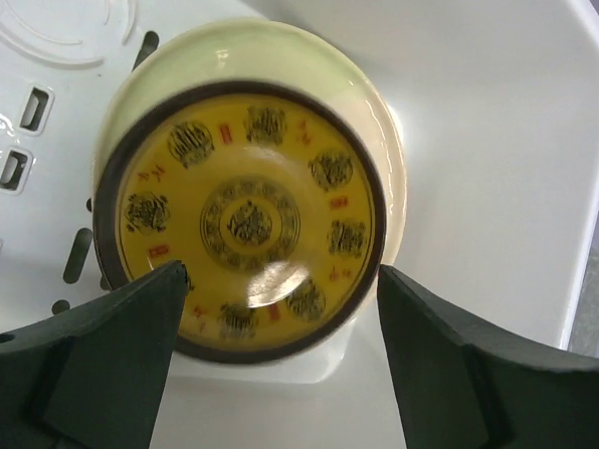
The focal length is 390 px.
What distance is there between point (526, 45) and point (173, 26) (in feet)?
0.649

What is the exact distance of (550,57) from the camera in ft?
0.724

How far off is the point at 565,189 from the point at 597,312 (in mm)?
615

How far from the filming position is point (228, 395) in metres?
0.288

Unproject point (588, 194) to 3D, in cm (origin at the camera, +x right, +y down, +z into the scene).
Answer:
(16.5, -1.7, 22.3)

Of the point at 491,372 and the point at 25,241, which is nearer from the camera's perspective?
the point at 491,372

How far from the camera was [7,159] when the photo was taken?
0.185m

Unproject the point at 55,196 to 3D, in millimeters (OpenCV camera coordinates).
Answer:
(-124, -14, 197)

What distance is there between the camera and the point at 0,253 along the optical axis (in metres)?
0.187

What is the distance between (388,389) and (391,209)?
0.430ft

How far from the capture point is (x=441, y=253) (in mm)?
282

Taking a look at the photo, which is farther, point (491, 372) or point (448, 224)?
point (448, 224)

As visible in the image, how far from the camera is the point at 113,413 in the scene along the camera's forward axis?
0.092 m

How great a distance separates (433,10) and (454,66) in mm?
55

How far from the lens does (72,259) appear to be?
0.204 m

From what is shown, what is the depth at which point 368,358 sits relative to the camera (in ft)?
1.000

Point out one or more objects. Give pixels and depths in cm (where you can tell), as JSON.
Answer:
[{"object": "cream plate", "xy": [374, 113], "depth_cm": 28.3}, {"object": "gold-patterned brown plate", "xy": [243, 218]}]
